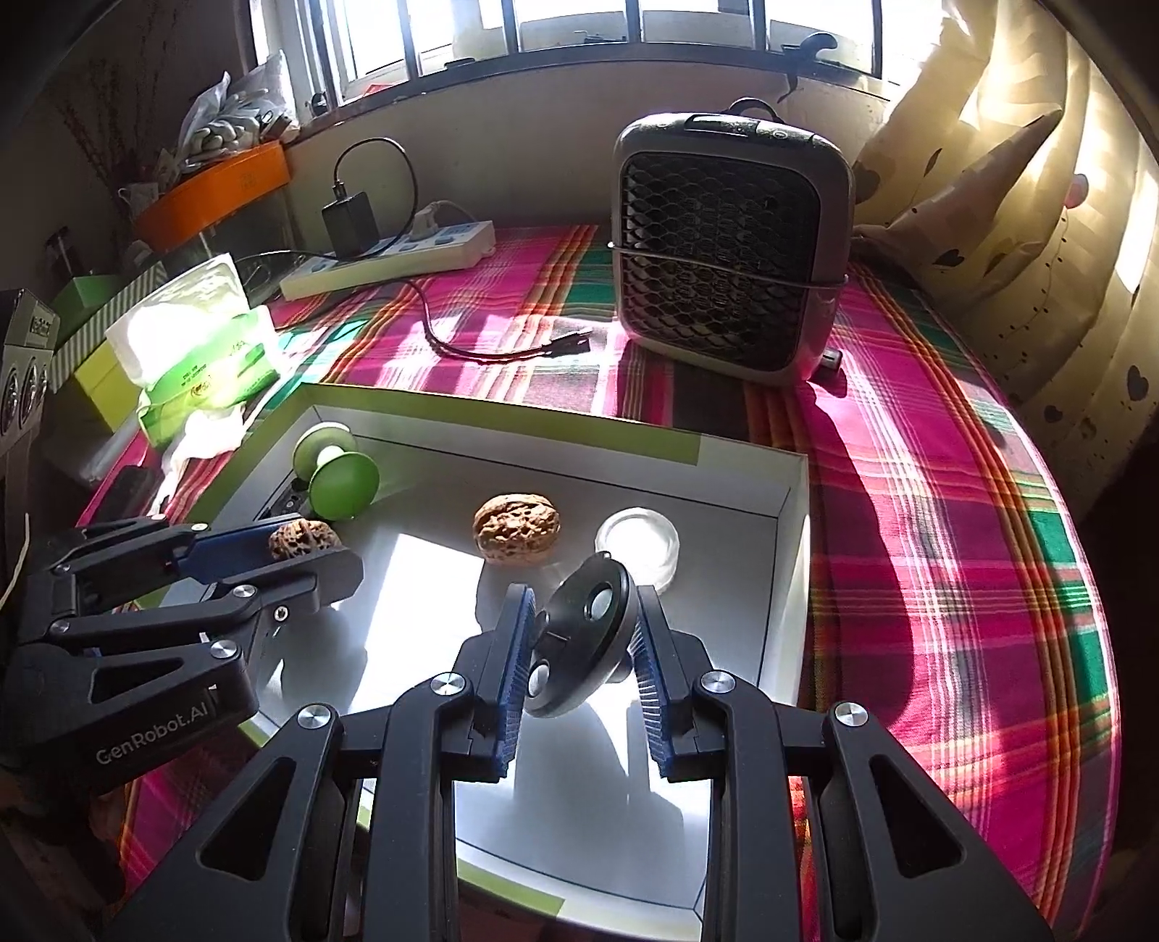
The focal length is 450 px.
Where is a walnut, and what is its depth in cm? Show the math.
Location: (516, 527)
Opposite edges: (473, 529), (559, 529)
Size in the image = 559 - 473 = 86 px
Physical size ≈ 2.9 cm
Distance = focal length · physical size / size in the image = 450 · 2.9 / 86 = 15.2 cm
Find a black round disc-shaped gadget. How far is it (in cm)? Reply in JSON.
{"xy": [585, 626], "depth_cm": 10.1}
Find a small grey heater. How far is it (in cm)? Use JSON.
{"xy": [730, 211], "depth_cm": 15.5}
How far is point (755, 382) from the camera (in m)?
0.21
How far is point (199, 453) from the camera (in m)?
0.21
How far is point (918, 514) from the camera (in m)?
0.16
